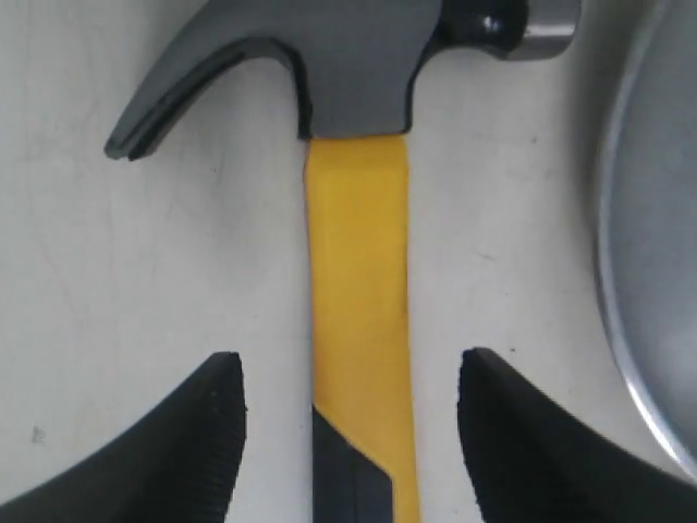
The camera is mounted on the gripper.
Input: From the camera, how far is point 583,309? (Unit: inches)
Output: 6 in.
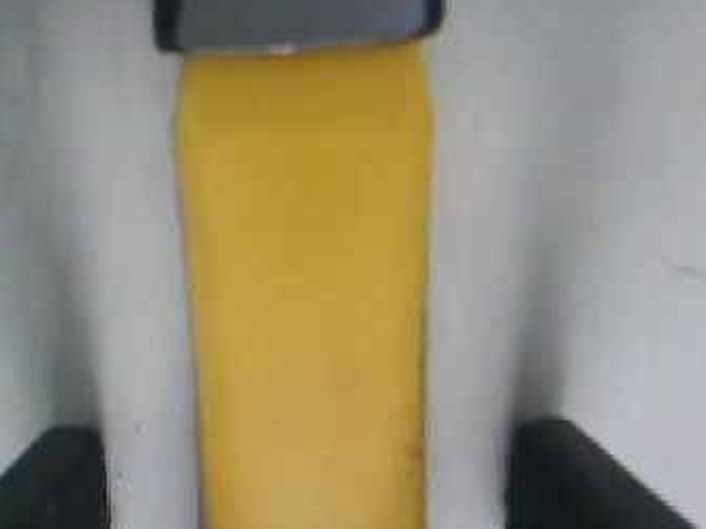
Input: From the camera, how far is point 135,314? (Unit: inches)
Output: 5 in.
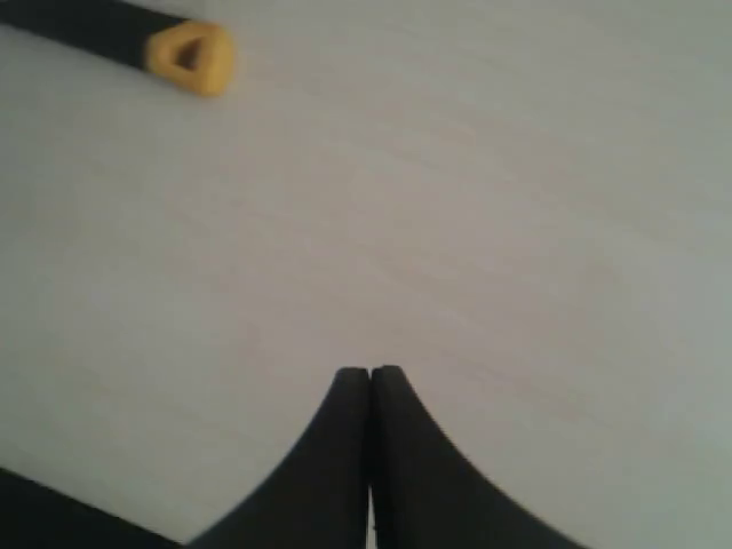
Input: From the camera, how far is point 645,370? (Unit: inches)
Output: 11 in.
